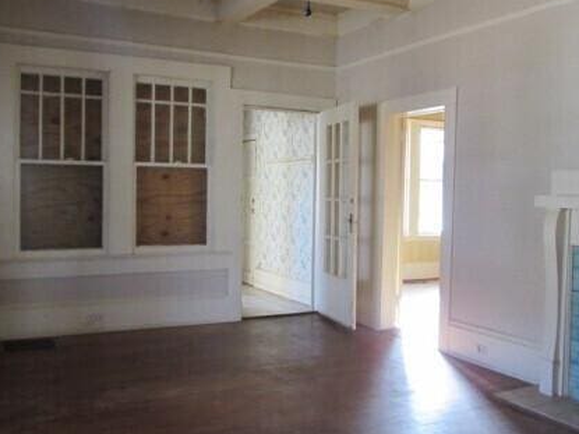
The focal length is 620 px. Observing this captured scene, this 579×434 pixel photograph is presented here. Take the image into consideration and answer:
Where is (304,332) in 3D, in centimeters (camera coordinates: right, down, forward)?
(14, 104, 564)

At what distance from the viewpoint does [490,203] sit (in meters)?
4.66

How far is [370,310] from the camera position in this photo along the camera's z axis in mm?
5966

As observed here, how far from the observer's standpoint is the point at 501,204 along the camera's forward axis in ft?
15.0

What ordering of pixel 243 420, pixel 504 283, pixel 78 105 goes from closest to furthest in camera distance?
pixel 243 420, pixel 504 283, pixel 78 105

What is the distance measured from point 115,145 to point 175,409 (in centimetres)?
267

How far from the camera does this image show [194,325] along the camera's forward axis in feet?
19.1

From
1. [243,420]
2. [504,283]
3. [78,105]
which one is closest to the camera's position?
[243,420]

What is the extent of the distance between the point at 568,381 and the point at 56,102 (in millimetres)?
4482

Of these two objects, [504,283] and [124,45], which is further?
[124,45]

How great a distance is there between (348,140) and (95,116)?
230 centimetres

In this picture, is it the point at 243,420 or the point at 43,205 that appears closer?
the point at 243,420

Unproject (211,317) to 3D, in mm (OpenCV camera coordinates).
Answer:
(-750, 962, 5965)

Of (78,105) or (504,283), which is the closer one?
(504,283)

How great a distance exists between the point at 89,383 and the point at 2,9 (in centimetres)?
311

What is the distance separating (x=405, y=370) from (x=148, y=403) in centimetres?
189

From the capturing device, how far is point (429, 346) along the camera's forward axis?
5.29 meters

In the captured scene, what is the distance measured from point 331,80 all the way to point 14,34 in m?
3.06

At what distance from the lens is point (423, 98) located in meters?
5.26

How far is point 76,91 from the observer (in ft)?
17.7

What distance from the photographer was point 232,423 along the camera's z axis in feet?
11.4

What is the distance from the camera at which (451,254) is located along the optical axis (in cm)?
504

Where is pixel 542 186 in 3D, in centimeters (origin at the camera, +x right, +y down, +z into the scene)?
(171, -21, 425)
